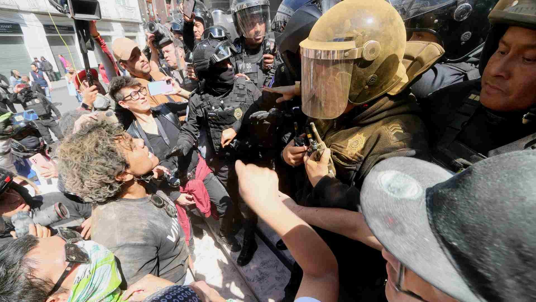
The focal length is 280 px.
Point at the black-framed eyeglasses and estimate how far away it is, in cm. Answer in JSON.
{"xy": [71, 254], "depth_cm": 70.3}
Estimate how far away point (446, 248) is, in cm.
39.8
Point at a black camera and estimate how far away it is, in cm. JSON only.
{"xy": [38, 217], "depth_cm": 101.8}
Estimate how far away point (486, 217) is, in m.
0.374
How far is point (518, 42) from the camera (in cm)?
61.3
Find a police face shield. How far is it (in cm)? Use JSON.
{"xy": [326, 77], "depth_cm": 78.6}
